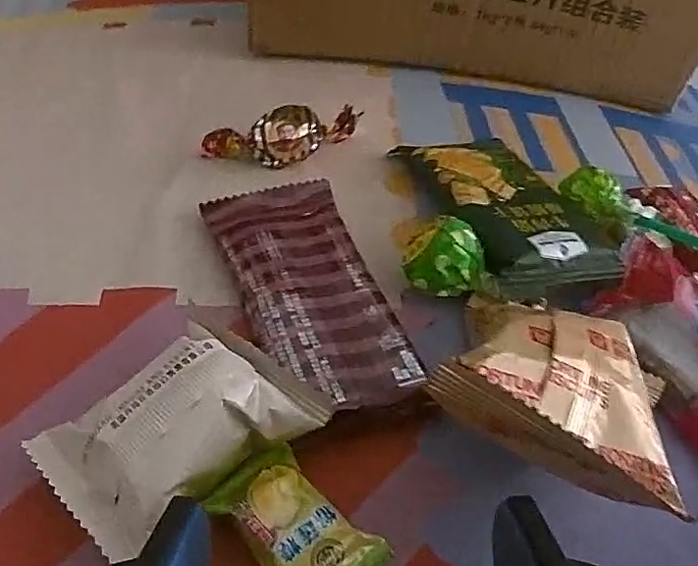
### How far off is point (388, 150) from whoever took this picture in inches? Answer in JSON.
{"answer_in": 9.4}

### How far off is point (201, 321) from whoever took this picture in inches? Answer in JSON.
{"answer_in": 7.0}

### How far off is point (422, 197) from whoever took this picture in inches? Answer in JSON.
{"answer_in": 8.8}

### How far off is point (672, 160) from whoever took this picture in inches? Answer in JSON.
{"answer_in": 10.7}

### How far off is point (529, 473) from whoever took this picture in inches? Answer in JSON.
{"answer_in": 6.2}

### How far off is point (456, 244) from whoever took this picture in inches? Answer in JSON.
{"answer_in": 7.0}

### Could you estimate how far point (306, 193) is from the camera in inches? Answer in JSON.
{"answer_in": 8.3}

